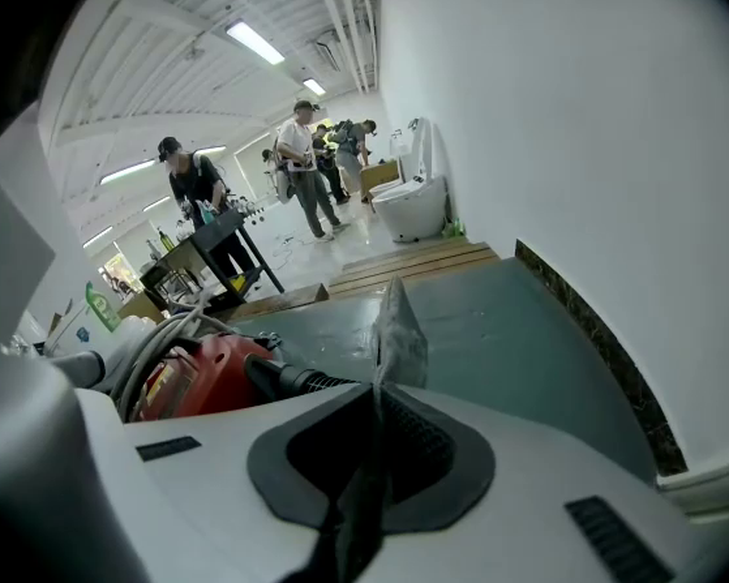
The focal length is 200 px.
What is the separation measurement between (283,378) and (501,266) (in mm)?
880

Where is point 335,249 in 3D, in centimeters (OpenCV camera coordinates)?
(-33.2, -47.8, 223.3)

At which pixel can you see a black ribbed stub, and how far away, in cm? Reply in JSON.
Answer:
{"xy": [288, 378], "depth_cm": 17.4}

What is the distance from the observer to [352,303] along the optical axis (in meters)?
0.871

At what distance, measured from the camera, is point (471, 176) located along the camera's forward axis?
97.9 cm

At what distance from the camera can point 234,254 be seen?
1.836 m

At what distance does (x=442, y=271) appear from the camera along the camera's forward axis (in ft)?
3.207

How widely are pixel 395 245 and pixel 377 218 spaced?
94.6 centimetres

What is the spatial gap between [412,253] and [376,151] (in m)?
4.450

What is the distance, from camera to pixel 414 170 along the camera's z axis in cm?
181.9

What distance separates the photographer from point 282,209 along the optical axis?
3.547 m

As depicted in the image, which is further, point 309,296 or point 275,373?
point 309,296

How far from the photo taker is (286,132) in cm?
179.7

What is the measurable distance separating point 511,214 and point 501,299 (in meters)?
0.410

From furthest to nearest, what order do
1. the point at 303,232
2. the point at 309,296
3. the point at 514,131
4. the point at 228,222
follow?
the point at 303,232, the point at 228,222, the point at 309,296, the point at 514,131

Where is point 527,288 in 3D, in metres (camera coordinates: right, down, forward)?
(0.591, -0.007, 0.589)

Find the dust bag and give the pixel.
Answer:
(399, 329)

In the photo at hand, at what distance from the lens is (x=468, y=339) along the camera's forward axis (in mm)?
546

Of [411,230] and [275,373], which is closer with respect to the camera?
[275,373]
